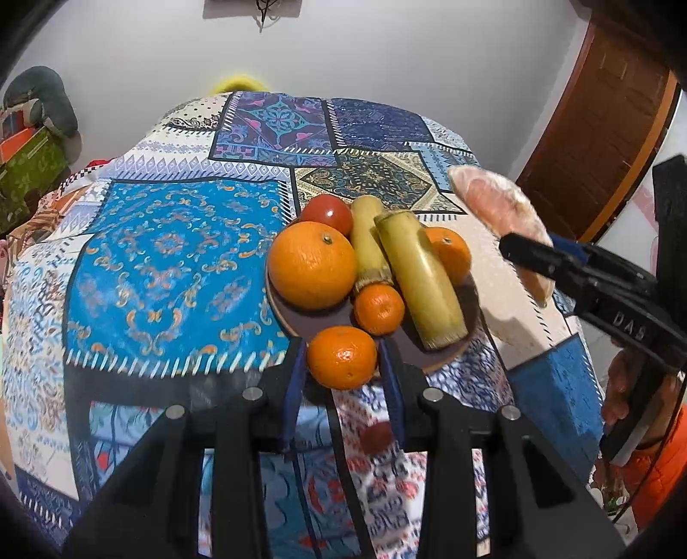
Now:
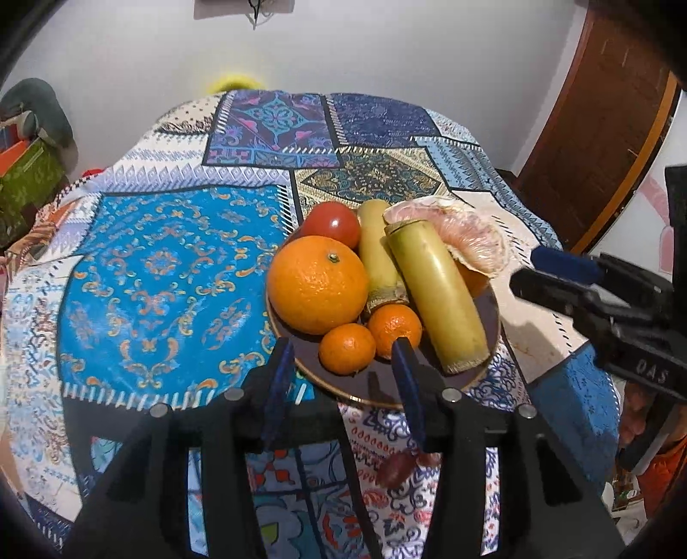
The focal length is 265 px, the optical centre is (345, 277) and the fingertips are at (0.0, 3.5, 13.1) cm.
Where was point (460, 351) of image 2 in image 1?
[438, 327]
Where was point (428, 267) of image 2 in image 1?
[411, 251]
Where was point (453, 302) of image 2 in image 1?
[433, 284]
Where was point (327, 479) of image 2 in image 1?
[314, 442]
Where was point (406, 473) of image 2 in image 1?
[387, 442]
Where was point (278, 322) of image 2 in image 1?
[275, 296]
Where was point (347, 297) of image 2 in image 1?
[338, 274]
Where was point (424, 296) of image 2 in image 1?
[407, 278]
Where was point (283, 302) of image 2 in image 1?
[281, 278]
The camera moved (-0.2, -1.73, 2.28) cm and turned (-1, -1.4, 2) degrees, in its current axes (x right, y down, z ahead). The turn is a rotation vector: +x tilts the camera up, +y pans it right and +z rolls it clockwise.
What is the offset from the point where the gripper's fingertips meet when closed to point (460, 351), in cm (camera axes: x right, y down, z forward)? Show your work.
Same point in image 1: (438, 327)
Lens distortion: too large to triangulate
Depth by eye ~ 15.3 cm
Right of the camera ~ 7.3 cm
Down from the camera ~ 4.7 cm
Offset = (right, down, depth) - fingertips = (7.3, 4.7, 15.3) - (0.0, 3.5, 13.1) = (7.3, 1.2, 2.2) cm
Would closing now pinch that exact spot? no
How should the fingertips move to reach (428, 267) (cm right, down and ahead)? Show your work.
Same point in image 1: (411, 251)
Lens distortion: small
Corrected for the turn = (411, 251) rotated by (1, 1.4, -2) degrees = (417, 244)
Parallax in y = 244 - 267 = -23 px
Pixels from centre = 244 - 277 = -33 px
Depth = (focal length * move down - pixels from centre * move ahead) / parallax = (265 * (-1.73) - (-33) * 2.28) / (-23) = (-458.45 - (-75.24)) / (-23) = -383.21 / (-23) = 16.7 cm
Right of the camera ~ 5.4 cm
Down from the camera ~ -0.6 cm
Offset = (right, down, depth) - fingertips = (5.4, -0.6, 16.7) - (0.0, 3.5, 13.1) = (5.4, -4.1, 3.6) cm
Would closing now pinch that exact spot? no
